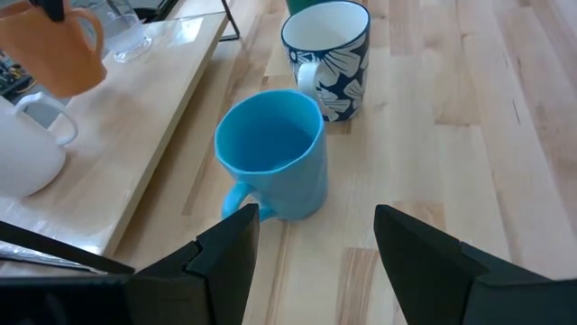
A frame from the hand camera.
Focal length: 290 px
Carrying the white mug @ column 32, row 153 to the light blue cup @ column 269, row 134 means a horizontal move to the right in the frame.
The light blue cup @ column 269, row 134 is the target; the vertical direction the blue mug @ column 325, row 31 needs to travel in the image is down.
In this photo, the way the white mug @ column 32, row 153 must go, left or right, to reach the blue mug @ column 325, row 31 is right.
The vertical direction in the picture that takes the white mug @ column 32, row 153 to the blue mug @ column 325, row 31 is up.
